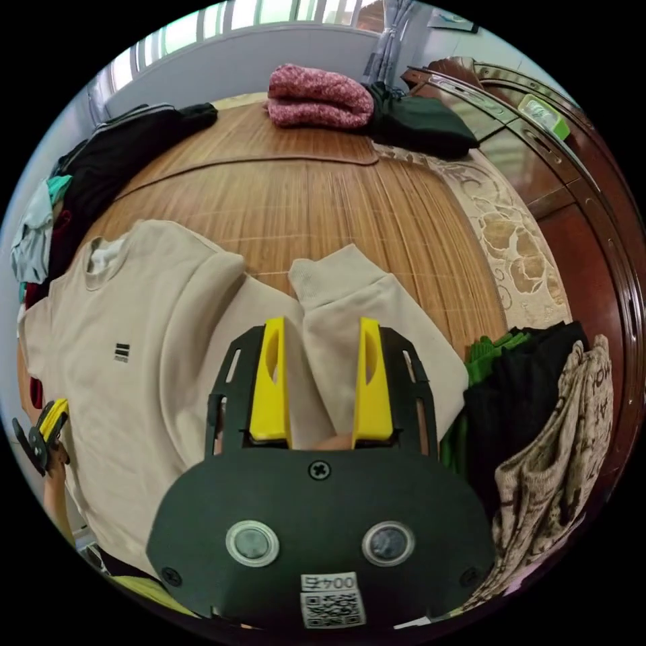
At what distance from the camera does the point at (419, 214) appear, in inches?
13.0 in

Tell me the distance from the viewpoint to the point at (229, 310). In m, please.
0.223 m

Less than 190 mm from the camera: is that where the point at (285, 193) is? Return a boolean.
False

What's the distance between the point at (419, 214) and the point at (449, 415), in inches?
15.2 in

